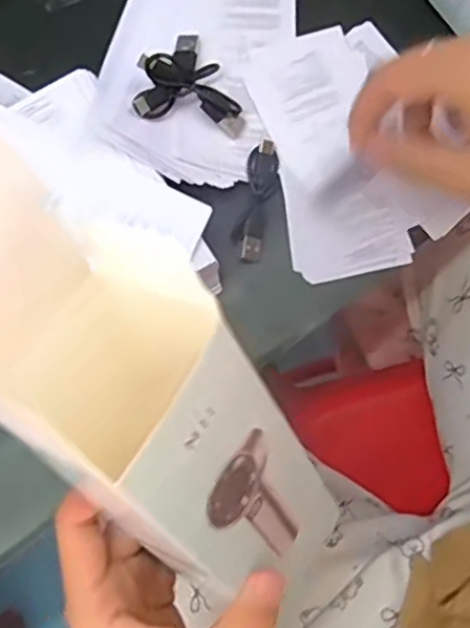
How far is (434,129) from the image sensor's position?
10.83 inches

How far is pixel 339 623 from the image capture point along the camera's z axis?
44.9 centimetres

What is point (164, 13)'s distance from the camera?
0.36m

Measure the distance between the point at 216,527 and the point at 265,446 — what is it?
0.03 meters

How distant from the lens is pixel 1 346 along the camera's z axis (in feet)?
0.65

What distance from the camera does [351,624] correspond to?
44.8cm

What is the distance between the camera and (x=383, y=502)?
57.2 centimetres

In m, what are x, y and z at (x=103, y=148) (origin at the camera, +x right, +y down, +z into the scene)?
(-0.065, -0.081, 0.324)

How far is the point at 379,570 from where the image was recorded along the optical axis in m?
0.45

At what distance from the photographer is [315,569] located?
0.47 m

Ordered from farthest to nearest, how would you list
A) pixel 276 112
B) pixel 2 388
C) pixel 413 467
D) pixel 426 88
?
1. pixel 413 467
2. pixel 276 112
3. pixel 426 88
4. pixel 2 388

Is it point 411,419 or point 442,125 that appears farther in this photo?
point 411,419

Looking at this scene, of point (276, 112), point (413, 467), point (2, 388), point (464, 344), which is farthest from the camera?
point (413, 467)

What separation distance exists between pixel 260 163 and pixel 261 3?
9.6 cm

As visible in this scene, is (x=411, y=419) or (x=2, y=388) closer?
(x=2, y=388)

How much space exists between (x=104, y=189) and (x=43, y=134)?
0.04 metres

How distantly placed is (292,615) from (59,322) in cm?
33.4

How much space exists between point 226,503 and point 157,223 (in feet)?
0.46

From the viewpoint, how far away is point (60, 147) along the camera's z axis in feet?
1.07

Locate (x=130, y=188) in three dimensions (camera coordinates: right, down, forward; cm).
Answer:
(-5.0, -6.1, 32.1)

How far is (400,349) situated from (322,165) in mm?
368

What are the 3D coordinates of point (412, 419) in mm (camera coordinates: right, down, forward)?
(164, 95, 625)
